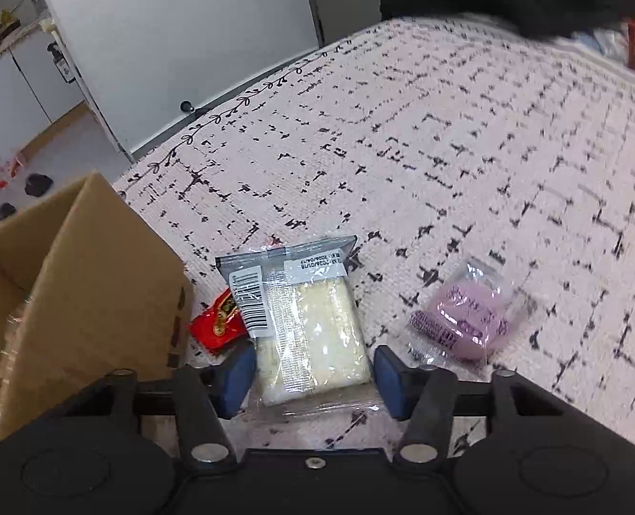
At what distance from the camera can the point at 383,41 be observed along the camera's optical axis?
1.172 ft

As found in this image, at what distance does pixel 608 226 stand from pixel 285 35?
56.31 inches

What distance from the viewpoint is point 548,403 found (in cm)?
6.7

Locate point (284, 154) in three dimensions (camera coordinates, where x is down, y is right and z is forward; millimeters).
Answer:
(-80, -25, 267)

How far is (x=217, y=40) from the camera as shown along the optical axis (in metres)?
1.091

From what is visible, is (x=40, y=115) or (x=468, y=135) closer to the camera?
(x=468, y=135)

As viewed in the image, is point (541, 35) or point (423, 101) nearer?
point (423, 101)

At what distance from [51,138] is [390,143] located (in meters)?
2.391

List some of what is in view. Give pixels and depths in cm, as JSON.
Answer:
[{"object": "red candy", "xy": [215, 320], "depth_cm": 18.3}, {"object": "bedspread", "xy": [449, 142], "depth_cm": 23.5}, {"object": "white cake pack", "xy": [306, 328], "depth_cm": 13.7}, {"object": "purple snack", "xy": [468, 325], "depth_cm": 13.4}]

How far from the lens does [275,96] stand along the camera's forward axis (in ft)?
1.063

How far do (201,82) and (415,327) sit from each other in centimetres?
129.5

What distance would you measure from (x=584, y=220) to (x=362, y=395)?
169mm

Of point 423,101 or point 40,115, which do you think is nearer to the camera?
point 423,101

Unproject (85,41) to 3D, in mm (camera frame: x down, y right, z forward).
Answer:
(-695, -737, 793)

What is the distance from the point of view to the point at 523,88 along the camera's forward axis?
0.258m

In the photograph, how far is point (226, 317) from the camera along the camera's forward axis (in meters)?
0.181

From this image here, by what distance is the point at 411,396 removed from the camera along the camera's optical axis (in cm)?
9.1

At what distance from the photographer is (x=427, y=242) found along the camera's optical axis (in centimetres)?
19.1
